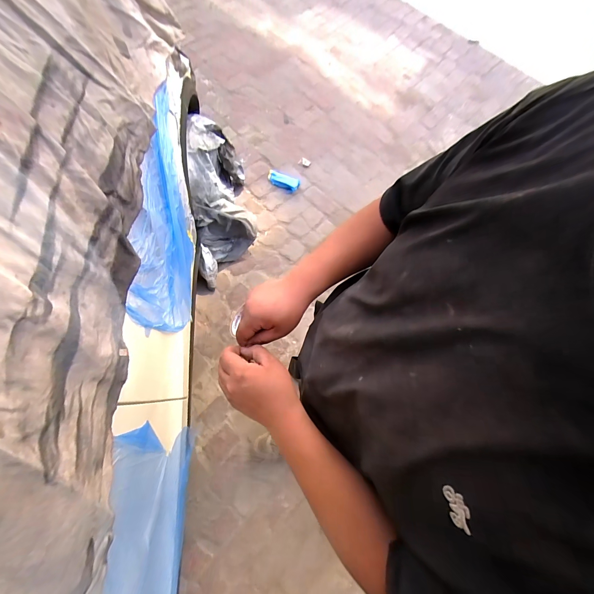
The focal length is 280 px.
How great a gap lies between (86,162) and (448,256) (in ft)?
2.23

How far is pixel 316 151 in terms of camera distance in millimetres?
1842

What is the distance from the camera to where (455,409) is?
0.667ft

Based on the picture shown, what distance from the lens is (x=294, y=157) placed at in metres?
1.80

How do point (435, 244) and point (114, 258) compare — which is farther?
point (114, 258)

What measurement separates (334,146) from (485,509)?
2.05m

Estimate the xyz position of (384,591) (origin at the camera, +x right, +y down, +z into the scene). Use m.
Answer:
(0.091, 0.308, 0.294)

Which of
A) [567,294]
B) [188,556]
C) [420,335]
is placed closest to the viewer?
[567,294]

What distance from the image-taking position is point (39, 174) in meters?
0.47

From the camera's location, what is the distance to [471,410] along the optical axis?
194 millimetres

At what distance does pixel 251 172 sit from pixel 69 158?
50.47 inches

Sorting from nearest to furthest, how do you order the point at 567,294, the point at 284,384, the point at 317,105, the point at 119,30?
the point at 567,294, the point at 284,384, the point at 119,30, the point at 317,105

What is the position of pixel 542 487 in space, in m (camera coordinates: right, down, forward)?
(0.137, 0.106, 0.156)

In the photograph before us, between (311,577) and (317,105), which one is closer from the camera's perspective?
(311,577)

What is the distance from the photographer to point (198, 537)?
1.19 meters

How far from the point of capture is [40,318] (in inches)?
17.38

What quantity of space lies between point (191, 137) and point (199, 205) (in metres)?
0.27

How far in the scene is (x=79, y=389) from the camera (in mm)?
516

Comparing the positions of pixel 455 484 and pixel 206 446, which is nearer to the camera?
pixel 455 484

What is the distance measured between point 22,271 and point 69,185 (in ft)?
0.61

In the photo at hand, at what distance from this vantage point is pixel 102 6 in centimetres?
66.1

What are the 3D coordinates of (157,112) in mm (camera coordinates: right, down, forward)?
(-394, -520, 793)

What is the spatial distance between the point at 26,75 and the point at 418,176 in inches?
26.34
